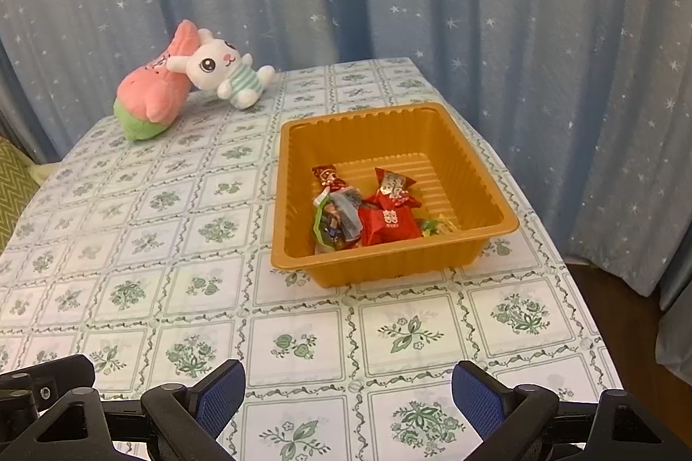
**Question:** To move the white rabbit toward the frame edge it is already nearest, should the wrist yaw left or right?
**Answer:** right

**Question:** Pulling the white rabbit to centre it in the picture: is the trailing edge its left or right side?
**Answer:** left

